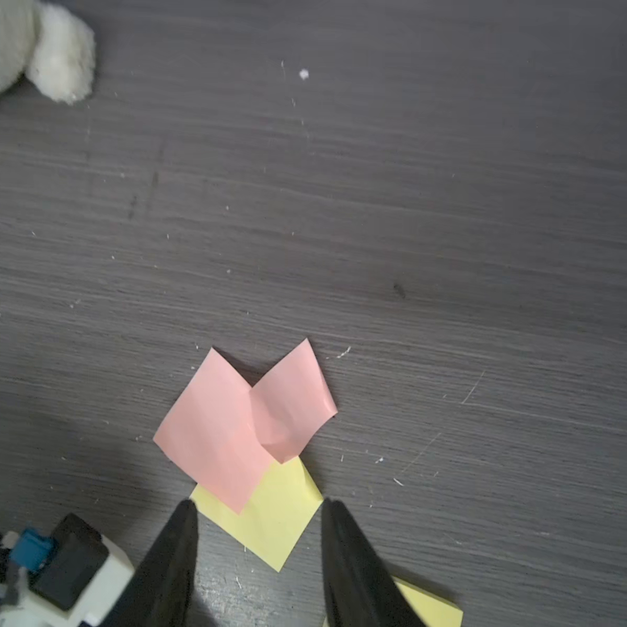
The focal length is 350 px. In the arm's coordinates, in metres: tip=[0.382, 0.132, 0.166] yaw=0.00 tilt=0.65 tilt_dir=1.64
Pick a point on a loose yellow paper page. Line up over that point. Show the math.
Loose yellow paper page: pixel (270, 525)
Spot straight below the gripper: (279, 444)
Error right in the image ≈ -0.006 m
Error up in the image ≈ -0.053 m
Image right, in the arm's axes = (cos(yaw), sin(yaw)) = (cos(0.00), sin(0.00)) = (1.000, 0.000)
Image up, in the arm's axes = (-sin(yaw), cos(yaw)) = (0.000, 1.000)
Move = error right × image right + error up × image up = -0.006 × (1.000, 0.000) + (-0.053) × (0.000, 1.000) = (-0.006, -0.053) m
Target = tip + move = (0.382, 0.132) + (-0.006, -0.053) = (0.376, 0.079) m
Length of the move = √((-0.006)² + (-0.053)²) = 0.053 m
Lined up before the move (within 0.02 m)? 0.053 ≥ 0.02, so no
